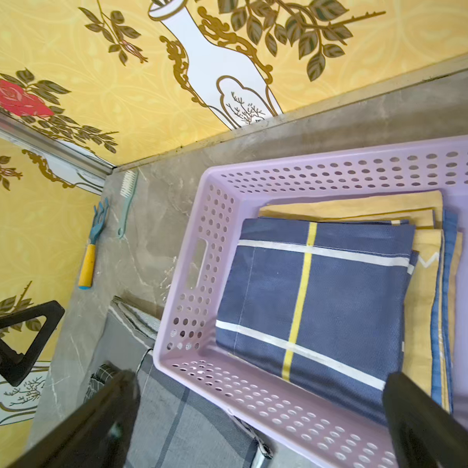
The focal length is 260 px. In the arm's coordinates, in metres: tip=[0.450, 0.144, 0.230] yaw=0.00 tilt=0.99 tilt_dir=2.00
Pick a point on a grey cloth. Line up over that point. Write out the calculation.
Grey cloth: pixel (187, 433)
Spot straight below the gripper: (363, 367)
Error right in the picture ≈ -0.242 m
Error up in the picture ≈ -0.082 m
Picture right, in the arm's axes = (cos(yaw), sin(yaw)) = (cos(0.00), sin(0.00)) = (1.000, 0.000)
Picture up, in the arm's axes = (-sin(yaw), cos(yaw)) = (0.000, 1.000)
Move = error right × picture right + error up × picture up = -0.242 × (1.000, 0.000) + (-0.082) × (0.000, 1.000) = (-0.242, -0.082) m
Target = tip + move = (0.450, 0.144) + (-0.242, -0.082) = (0.208, 0.062) m
Distance to move = √((-0.242)² + (-0.082)²) = 0.256 m
Already lined up (within 0.02 m)? 0.256 ≥ 0.02, so no
